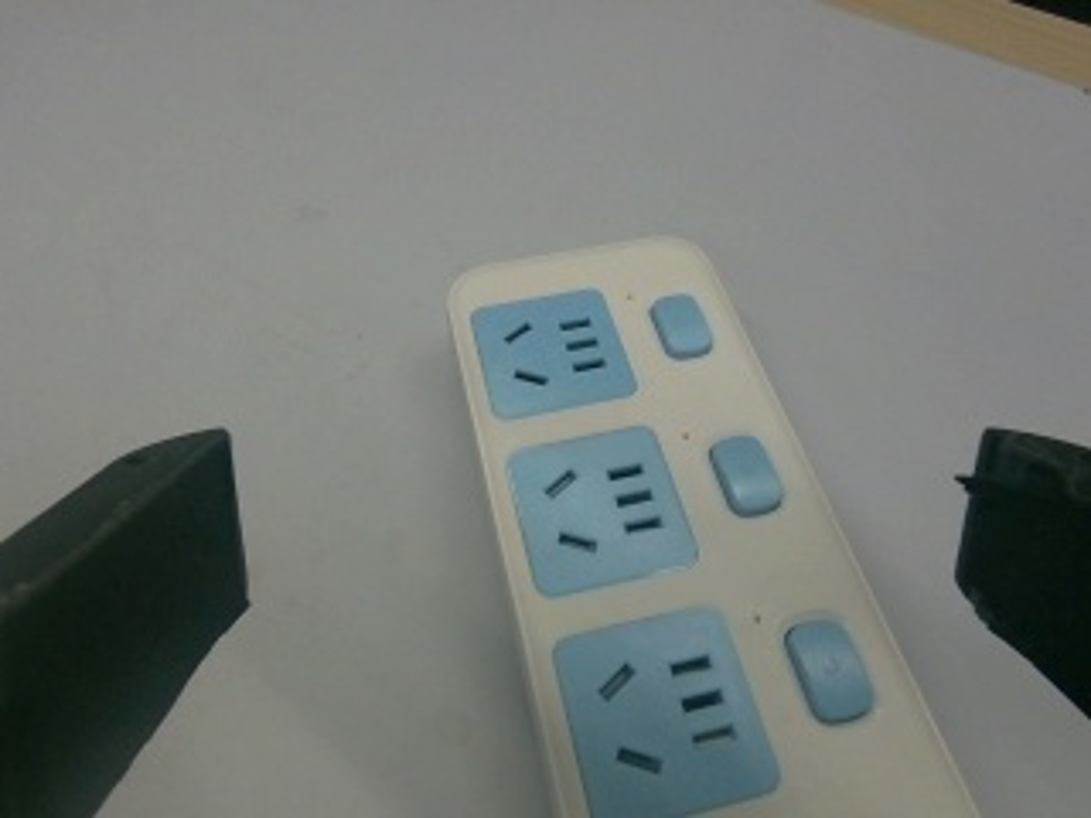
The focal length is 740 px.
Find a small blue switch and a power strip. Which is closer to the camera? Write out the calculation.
Small blue switch: at (748, 478), depth ≈ 15.8 cm
Power strip: at (727, 700), depth ≈ 13.5 cm
Comparison: 13.5 < 15.8
Closer to the camera: power strip
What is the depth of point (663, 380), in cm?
17.5
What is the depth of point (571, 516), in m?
0.155
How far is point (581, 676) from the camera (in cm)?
13.8
